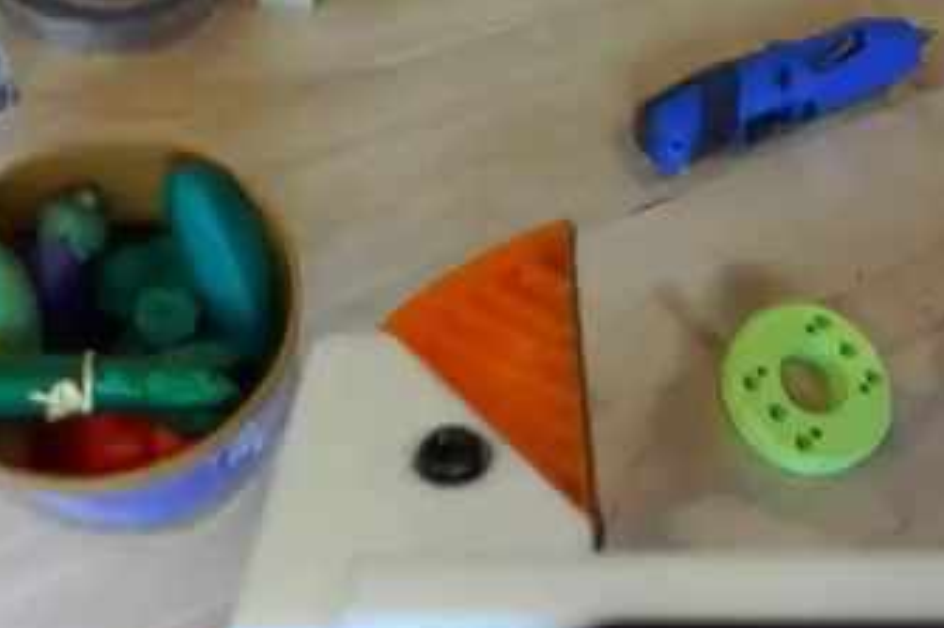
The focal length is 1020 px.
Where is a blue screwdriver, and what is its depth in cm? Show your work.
Location: (773, 88)
Edges: (767, 45), (795, 122)
Apparent size = √((795 - 767)² + (122 - 45)²) = 82 px
Real size ≈ 4.8 cm
Distance = focal length · real size / apparent size = 1020 · 4.8 / 82 = 59.7 cm
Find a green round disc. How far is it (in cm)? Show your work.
Location: (810, 440)
Edges: (805, 305), (805, 474)
Apparent size = 474 - 305 = 169 px
Real size ≈ 8.8 cm
Distance = focal length · real size / apparent size = 1020 · 8.8 / 169 = 53.1 cm
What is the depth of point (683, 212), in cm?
58.2
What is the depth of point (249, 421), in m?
0.383
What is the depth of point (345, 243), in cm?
52.5
